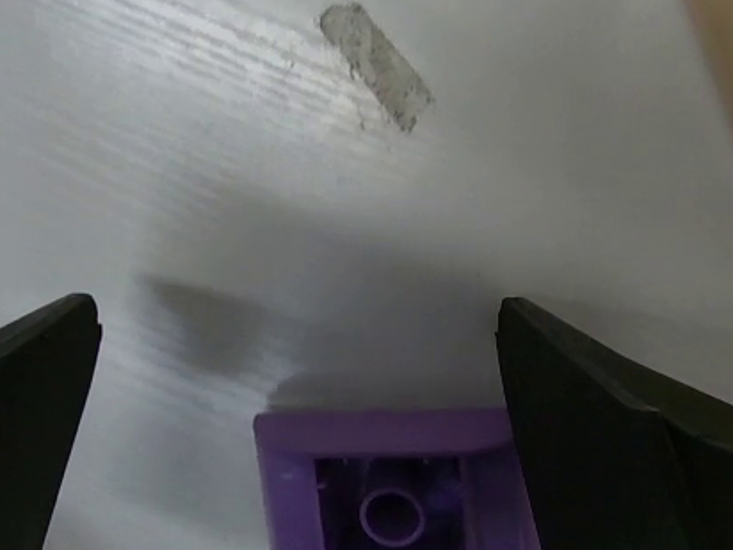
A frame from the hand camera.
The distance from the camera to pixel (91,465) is 18 cm.
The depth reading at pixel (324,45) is 14 cm.
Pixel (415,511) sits 15 cm from the camera.
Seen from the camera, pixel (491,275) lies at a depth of 15 cm.
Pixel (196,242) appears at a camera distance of 16 cm.
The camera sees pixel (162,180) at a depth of 16 cm.
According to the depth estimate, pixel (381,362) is 16 cm from the camera.
